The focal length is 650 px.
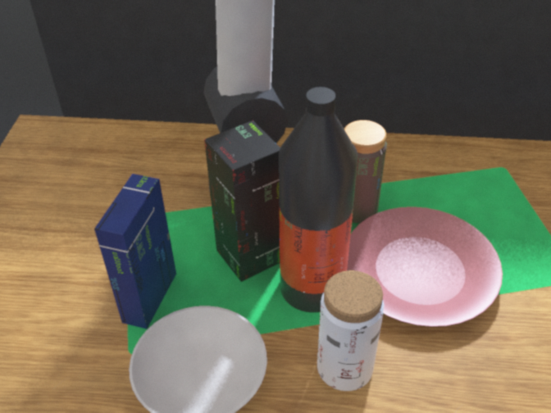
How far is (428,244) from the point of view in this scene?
93.5cm

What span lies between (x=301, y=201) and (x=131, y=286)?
232 millimetres

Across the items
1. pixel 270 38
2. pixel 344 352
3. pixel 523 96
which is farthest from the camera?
pixel 523 96

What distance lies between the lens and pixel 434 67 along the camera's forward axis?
1.231 metres

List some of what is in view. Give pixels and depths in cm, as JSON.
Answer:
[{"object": "jar", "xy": [349, 329], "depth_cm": 68.3}, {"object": "bottle", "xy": [315, 201], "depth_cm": 71.7}, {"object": "box", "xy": [137, 250], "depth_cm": 76.2}]

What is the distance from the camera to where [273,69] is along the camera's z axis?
1268 millimetres

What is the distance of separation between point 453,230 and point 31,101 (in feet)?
7.181

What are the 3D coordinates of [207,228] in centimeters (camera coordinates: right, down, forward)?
(-10.1, 3.2, 96.9)

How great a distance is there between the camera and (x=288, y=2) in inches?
46.02

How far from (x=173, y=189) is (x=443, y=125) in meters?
0.597

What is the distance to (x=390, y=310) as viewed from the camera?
2.738 ft

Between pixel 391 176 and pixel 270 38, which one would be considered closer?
pixel 270 38

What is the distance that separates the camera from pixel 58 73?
1.322 metres

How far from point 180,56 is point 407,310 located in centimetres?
69.7

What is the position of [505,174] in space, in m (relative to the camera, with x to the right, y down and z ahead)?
(0.372, -0.052, 1.049)

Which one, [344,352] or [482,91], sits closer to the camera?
[344,352]

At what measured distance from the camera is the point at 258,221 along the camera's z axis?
0.836 m

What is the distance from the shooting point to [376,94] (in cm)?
128.6
